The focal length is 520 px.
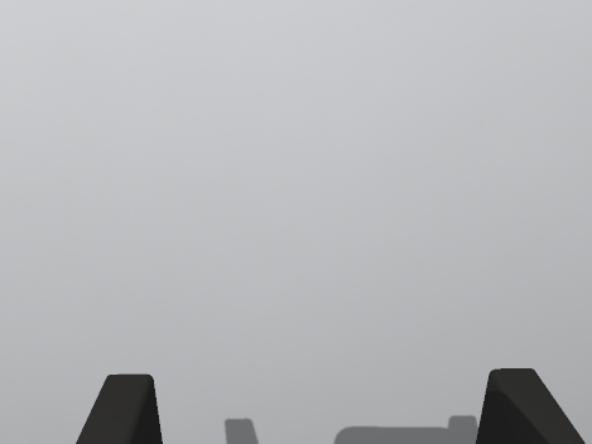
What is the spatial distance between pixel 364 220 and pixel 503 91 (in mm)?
52

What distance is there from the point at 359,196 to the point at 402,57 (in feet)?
0.132

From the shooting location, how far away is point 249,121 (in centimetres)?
14.5

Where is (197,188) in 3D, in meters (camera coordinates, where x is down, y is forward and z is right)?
(-0.010, 0.152, -0.029)

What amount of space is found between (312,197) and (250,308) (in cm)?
4.4

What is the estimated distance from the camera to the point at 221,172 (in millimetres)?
151

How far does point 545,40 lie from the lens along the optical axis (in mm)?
140

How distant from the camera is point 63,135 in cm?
14.4

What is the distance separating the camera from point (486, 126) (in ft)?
0.489

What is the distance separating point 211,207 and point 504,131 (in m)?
0.087

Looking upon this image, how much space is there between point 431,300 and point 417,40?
8.2cm

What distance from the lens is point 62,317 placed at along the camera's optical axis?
16.9 centimetres

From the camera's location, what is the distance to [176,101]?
14.2 centimetres

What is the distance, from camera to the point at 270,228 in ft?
0.522

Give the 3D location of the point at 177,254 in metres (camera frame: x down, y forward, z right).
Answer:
(0.010, 0.161, -0.037)

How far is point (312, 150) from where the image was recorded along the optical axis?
0.490 ft

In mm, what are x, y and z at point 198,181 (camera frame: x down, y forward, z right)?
(-12, 152, -28)
